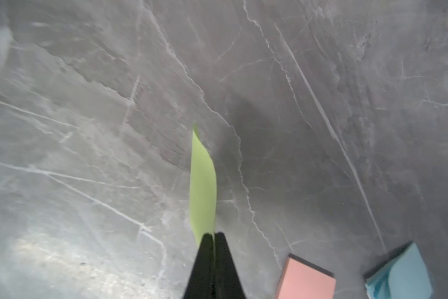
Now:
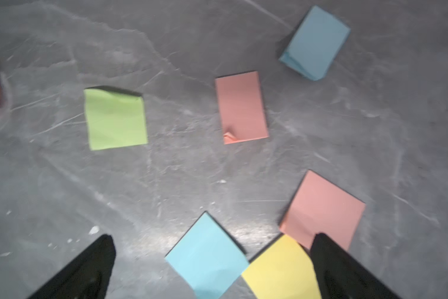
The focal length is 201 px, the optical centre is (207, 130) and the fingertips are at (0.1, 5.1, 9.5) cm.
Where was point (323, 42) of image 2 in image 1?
[410, 294]
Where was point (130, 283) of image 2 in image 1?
out of view
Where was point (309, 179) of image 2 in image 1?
out of view
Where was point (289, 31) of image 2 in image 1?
[382, 253]
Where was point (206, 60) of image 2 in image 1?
[290, 225]
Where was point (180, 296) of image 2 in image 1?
out of view
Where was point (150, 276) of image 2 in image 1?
out of view
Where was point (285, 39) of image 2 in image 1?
[376, 260]
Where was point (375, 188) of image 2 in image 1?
out of view
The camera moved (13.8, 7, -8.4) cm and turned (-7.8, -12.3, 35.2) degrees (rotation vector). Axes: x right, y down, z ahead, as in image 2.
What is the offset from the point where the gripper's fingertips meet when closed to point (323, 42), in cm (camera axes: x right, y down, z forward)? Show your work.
Same point in image 1: (410, 294)
Lens distortion: small
Corrected for the turn = (410, 294) rotated by (7.8, 12.3, -35.2) degrees = (579, 106)
Shift in x = 579 - 323 = 256 px
Pixels from centre = 579 - 207 = 372 px
Depth = (focal length · move right - pixels from centre · move ahead) / shift = (201 · 13.8 - 372 · (-8.4)) / 256 = (2773.8 - (-3124.8)) / 256 = 5898.6 / 256 = 23.0 cm
Right of the camera ≈ 13.2 cm
Down from the camera ≈ -9.4 cm
Offset = (right, down, depth) - fingertips = (13.2, -9.4, 23.0) - (0.1, 5.1, 9.5) = (13.1, -14.5, 13.5) cm
If I closed now, would that point be between the fingertips? no
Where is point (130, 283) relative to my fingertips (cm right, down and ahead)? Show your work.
Same point in image 1: out of view, so can't triangulate
Depth ≈ 25.5 cm
Right of the camera ≈ -9.9 cm
Down from the camera ≈ 18.2 cm
Offset = (right, down, depth) - fingertips = (-9.9, 18.2, 25.5) - (0.1, 5.1, 9.5) = (-10.0, 13.1, 16.0) cm
If I closed now, would that point be between the fingertips? no
